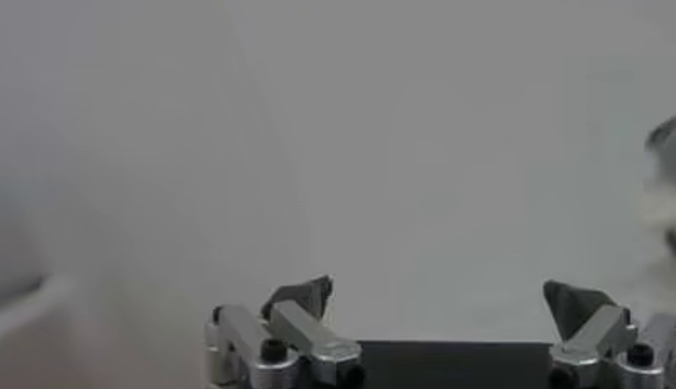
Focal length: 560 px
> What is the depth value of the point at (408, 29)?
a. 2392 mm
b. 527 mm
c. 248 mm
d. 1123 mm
b
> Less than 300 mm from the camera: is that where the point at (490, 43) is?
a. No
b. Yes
a
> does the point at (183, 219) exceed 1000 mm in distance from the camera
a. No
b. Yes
a
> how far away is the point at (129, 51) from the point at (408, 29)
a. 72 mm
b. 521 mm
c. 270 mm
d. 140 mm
c
